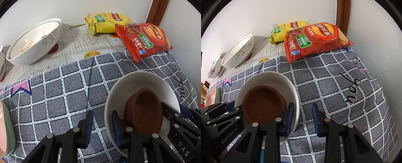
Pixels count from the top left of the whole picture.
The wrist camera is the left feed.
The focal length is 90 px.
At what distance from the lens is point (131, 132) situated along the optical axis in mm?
65

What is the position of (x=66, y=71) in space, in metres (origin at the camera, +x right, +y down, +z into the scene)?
(-0.070, -0.023, 0.174)

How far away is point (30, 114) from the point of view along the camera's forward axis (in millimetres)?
128

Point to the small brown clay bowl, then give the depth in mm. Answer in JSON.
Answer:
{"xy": [145, 111], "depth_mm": 108}

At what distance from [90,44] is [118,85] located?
173 mm

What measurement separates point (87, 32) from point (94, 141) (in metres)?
0.30

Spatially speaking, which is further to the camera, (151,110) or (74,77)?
(74,77)

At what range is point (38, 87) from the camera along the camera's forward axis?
0.513 ft

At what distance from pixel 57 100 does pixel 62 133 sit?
0.201ft

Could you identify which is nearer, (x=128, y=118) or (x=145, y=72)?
(x=128, y=118)

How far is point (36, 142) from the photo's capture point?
0.10m

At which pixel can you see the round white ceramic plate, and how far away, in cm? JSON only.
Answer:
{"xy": [139, 80], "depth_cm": 12.3}

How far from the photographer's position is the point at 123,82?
0.11 metres

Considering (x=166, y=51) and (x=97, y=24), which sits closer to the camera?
(x=97, y=24)

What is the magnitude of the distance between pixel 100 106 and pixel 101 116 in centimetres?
1.6

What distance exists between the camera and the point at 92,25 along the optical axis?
8.84 inches

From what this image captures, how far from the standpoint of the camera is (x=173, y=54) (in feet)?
1.06

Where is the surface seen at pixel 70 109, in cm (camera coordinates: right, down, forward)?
(-5.2, 4.8, 14.0)

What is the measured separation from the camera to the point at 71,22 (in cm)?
28.2
